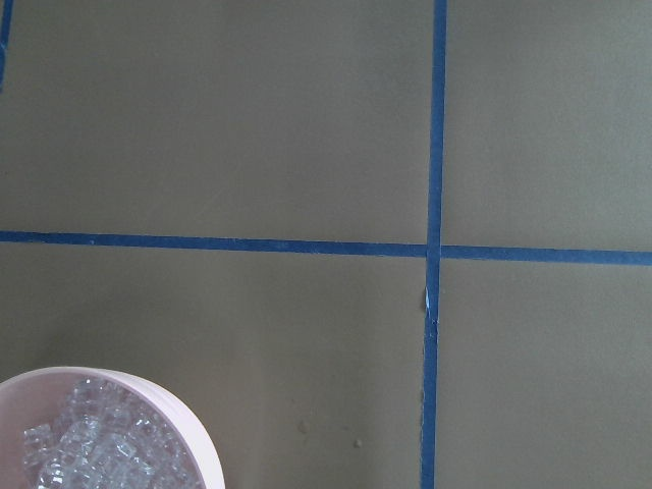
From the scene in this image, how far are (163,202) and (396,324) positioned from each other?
0.221m

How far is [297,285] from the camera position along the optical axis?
1.251 feet

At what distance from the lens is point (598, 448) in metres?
0.340

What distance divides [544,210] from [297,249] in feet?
0.637

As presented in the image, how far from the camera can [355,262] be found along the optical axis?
37.7cm

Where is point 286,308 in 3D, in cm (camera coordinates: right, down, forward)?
(-3.3, 5.3, 38.1)

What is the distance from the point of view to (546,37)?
373mm

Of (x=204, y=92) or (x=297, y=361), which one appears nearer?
(x=297, y=361)

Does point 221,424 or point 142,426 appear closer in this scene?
point 142,426

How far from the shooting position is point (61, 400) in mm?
351

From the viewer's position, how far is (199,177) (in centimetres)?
40.2

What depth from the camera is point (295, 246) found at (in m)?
0.385

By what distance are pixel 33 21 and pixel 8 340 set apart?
0.296 m

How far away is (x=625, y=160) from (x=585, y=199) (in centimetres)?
4.2

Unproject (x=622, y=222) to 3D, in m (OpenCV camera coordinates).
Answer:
(0.222, -0.015, 0.352)

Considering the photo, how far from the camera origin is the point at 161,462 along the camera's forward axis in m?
0.338

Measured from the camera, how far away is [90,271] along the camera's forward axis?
1.338 ft

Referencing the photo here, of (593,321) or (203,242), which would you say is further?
(203,242)

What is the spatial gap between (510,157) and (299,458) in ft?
0.944

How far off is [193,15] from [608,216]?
383 millimetres

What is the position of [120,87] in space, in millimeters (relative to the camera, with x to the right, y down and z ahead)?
(-185, -140, 421)
